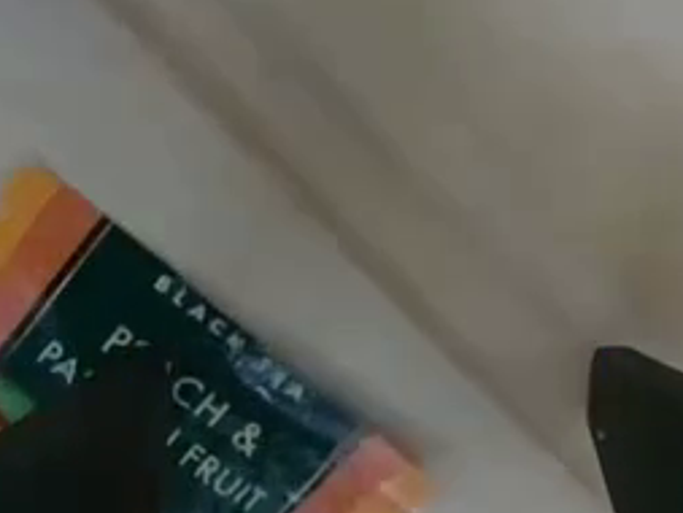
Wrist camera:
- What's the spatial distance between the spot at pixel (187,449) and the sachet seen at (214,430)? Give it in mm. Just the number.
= 5
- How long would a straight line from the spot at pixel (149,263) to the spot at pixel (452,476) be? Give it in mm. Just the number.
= 51
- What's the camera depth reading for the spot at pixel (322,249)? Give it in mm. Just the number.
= 110
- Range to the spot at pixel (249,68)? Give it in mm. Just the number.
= 102
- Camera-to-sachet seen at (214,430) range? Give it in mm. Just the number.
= 116
